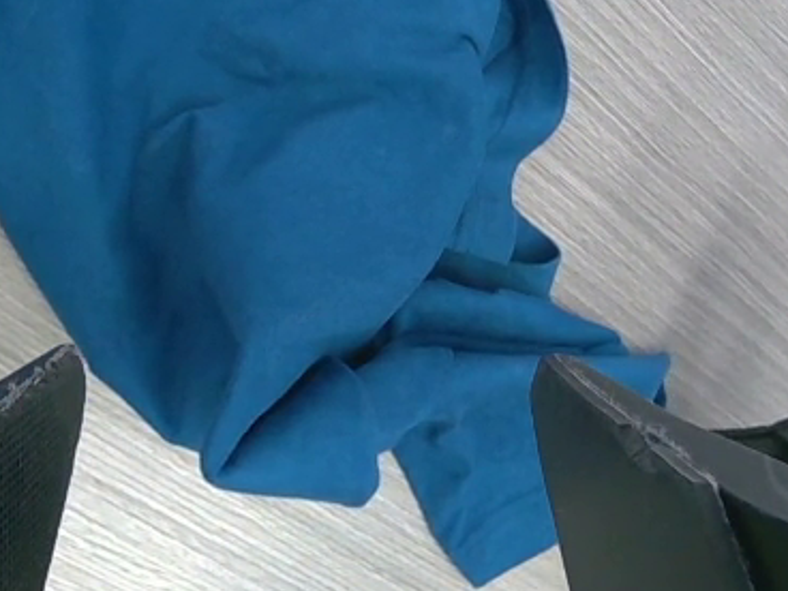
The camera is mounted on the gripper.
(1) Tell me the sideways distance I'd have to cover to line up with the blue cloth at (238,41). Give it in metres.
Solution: left 0.034 m
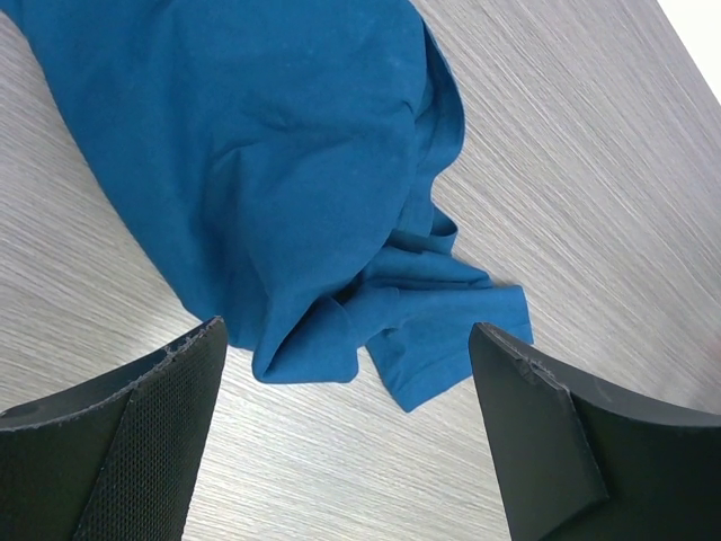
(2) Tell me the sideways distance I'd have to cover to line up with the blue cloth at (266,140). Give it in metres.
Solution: left 0.059 m
